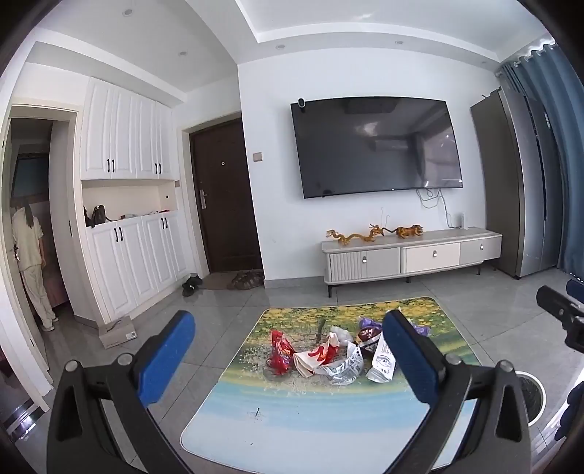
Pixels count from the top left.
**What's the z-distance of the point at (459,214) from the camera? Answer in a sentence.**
From the viewpoint of this photo, the point at (459,214) is 174 cm away.

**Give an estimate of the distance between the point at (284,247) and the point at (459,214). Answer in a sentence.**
As the crow flies, the point at (284,247) to the point at (459,214) is 180 cm.

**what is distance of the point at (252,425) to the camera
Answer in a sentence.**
The distance from the camera to the point at (252,425) is 30 cm.

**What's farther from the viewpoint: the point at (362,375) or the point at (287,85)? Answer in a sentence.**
Comparing how far the point at (362,375) and the point at (287,85) are from the camera, the farther is the point at (287,85).

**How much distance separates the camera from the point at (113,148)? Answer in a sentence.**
As far as I can tell, the point at (113,148) is 148 cm from the camera.

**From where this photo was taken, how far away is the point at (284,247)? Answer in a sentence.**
The depth of the point at (284,247) is 208 cm.

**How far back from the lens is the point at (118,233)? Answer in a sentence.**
From where the picture was taken, the point at (118,233) is about 160 cm away.

